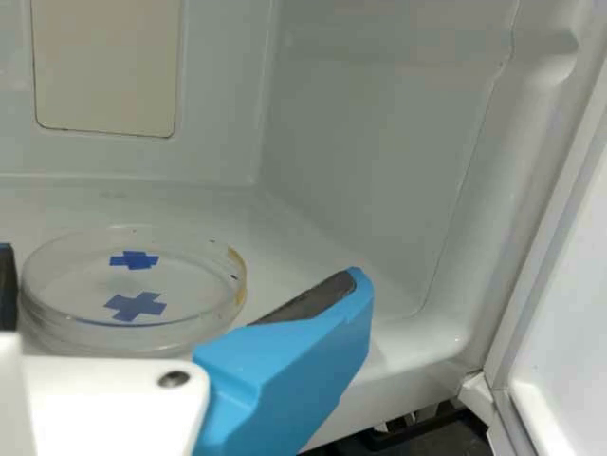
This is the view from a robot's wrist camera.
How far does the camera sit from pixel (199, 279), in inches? 8.3 in.
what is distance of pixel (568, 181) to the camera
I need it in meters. 0.168 m.
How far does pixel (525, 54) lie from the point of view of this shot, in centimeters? 18.0 cm.
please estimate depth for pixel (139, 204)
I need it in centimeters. 33.3 cm.
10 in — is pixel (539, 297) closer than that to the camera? Yep.
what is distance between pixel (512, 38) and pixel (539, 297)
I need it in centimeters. 11.4 cm.
